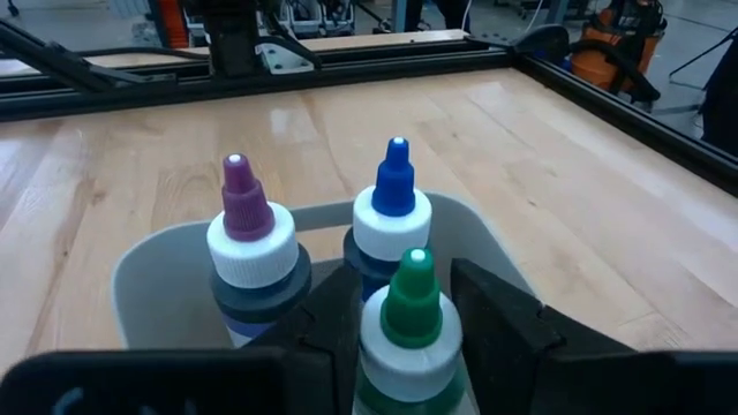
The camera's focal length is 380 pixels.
Suppose someone rolled the blue-tipped bottle at (390, 229) directly at the purple-tipped bottle at (260, 280). Would it head toward the left or right of the photo?
left
If the blue-tipped bottle at (390, 229) is towed to the left on screen, is it being pulled toward the purple-tipped bottle at (260, 280)?
yes
